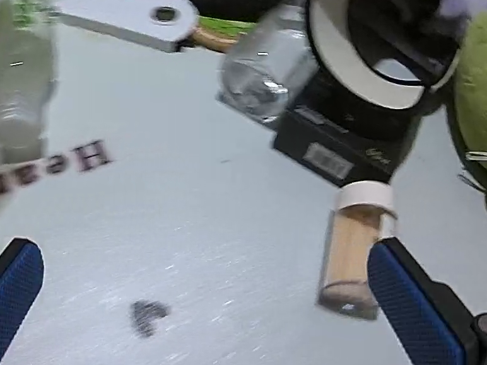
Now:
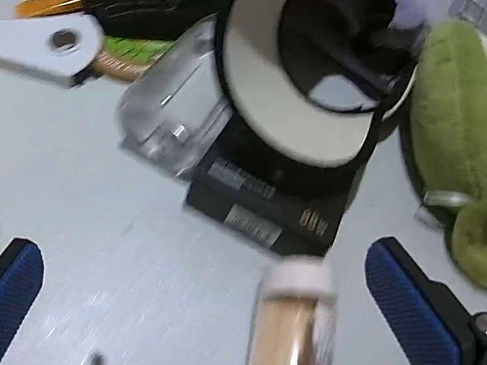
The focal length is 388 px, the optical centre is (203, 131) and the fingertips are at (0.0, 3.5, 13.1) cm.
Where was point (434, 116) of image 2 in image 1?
[474, 87]
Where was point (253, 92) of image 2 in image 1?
[332, 51]
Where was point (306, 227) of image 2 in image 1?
[373, 158]
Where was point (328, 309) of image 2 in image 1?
[392, 221]
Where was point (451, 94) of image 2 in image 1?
out of view
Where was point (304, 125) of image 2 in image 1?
[371, 83]
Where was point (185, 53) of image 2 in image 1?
[269, 28]
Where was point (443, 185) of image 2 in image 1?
[482, 147]
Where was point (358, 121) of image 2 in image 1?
[413, 88]
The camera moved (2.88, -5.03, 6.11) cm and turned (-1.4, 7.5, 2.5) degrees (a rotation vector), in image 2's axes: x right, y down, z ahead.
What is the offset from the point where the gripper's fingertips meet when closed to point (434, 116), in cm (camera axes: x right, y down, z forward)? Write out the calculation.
Same point in image 1: (474, 87)
Lens distortion: too large to triangulate
Estimated depth ≈ 28.2 cm
Right of the camera ≈ 19.3 cm
Down from the camera ≈ -1.2 cm
Offset = (right, down, depth) - fingertips = (19.3, -1.2, 28.2) - (0.0, 3.5, 13.1) = (19.3, -4.7, 15.1) cm
Between the fingers? no
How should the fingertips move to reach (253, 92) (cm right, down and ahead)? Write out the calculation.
Same point in image 1: (332, 51)
Lens distortion: too large to triangulate
Estimated depth ≈ 23.8 cm
Right of the camera = (x - centre x) · depth / focal length = (253 - 203) · 23.8 / 388 = 3.1 cm
Down from the camera = (y - centre y) · depth / focal length = (92 - 131) · 23.8 / 388 = -2.4 cm
Offset = (right, down, depth) - fingertips = (3.1, -2.4, 23.8) - (0.0, 3.5, 13.1) = (3.1, -5.9, 10.7) cm
Between the fingers? no
